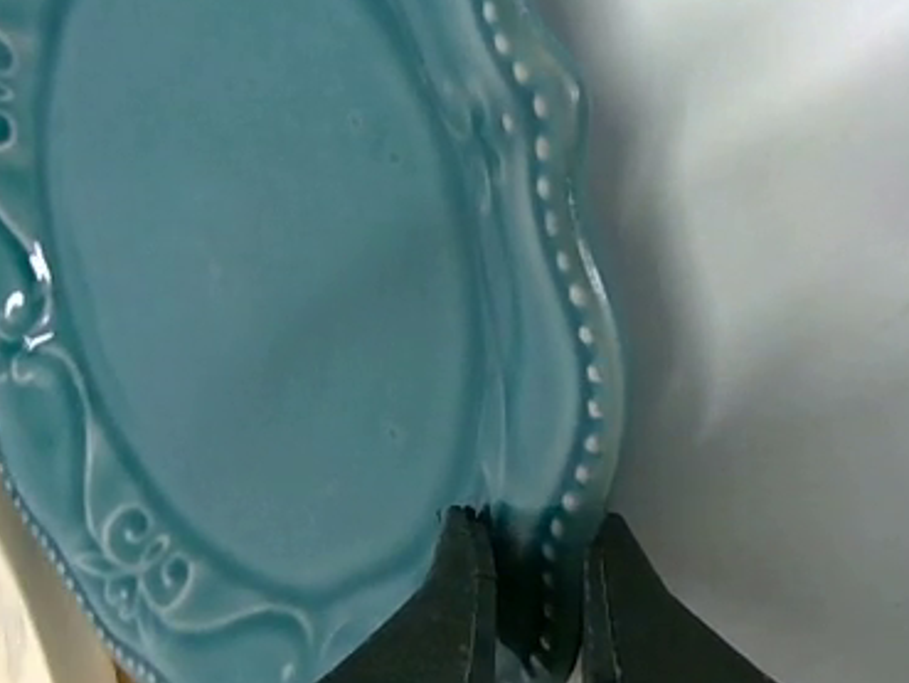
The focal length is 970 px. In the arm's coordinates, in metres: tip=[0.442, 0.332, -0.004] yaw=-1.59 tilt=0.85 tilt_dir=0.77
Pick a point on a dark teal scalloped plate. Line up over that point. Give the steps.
Dark teal scalloped plate: at (257, 257)
Spot straight below the gripper: (576, 515)
Offset right in the image ≈ -0.066 m
Offset up in the image ≈ 0.036 m
Image right, in the arm's axes = (cos(yaw), sin(yaw)) = (cos(-1.59), sin(-1.59)) = (-0.019, -1.000)
Image up, in the arm's axes = (-sin(yaw), cos(yaw)) = (1.000, -0.019)
Move = offset right × image right + offset up × image up = -0.066 × (-0.019, -1.000) + 0.036 × (1.000, -0.019) = (0.037, 0.065) m
New position = tip + move = (0.442, 0.332) + (0.037, 0.065) = (0.479, 0.397) m
Length of the move = √(0.037² + 0.065²) = 0.075 m
Lined up already (within 0.02 m)? 0.075 ≥ 0.02, so no
